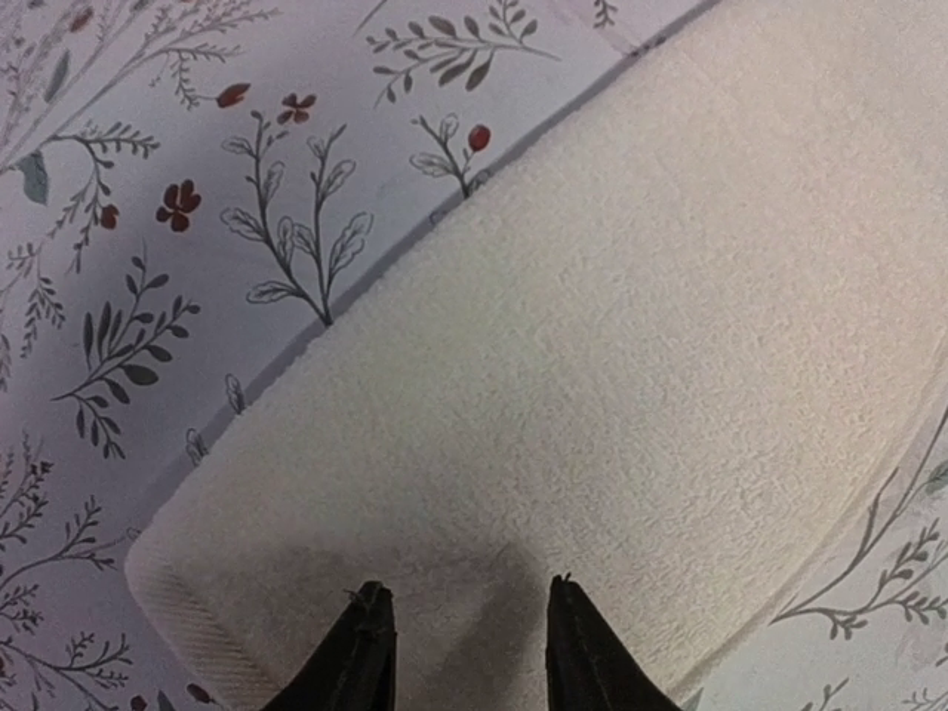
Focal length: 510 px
What distance lies between the cream towel near 656,359 and the tips of the gripper? (Unit: mm) Tell me briefly.
66 mm away.
